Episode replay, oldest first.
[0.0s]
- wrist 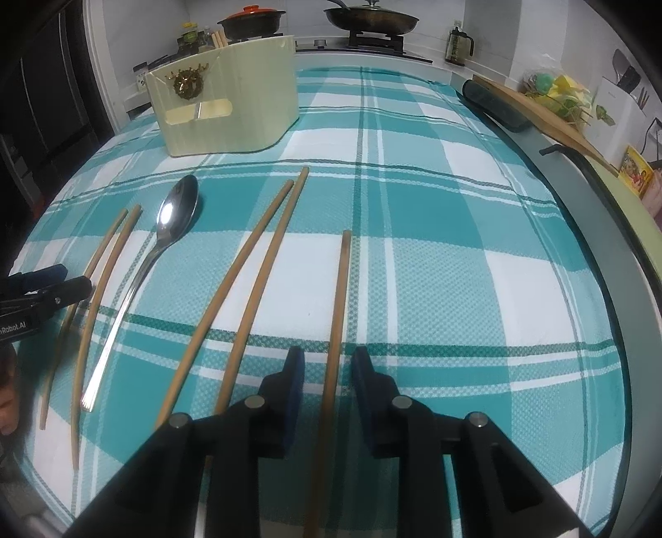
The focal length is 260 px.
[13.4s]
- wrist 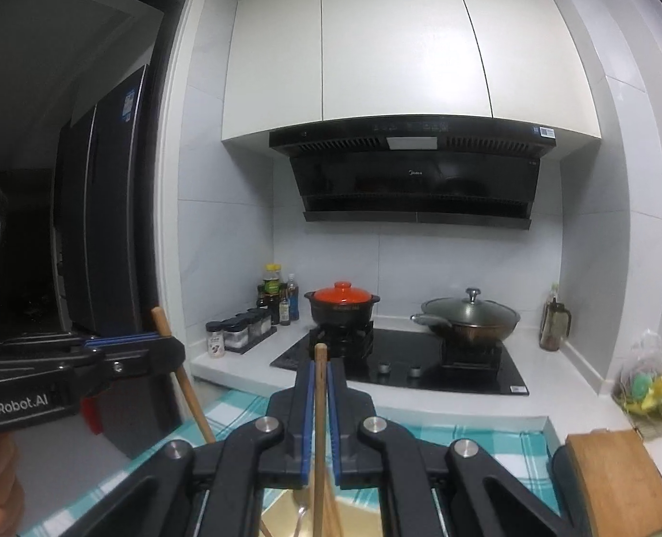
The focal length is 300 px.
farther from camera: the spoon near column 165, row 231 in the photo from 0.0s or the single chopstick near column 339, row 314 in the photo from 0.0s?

spoon

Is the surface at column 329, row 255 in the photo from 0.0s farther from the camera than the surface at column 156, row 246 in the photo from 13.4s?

No

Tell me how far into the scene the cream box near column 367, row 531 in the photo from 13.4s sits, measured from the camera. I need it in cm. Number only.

27.4

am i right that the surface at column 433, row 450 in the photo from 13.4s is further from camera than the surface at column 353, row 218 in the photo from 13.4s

No

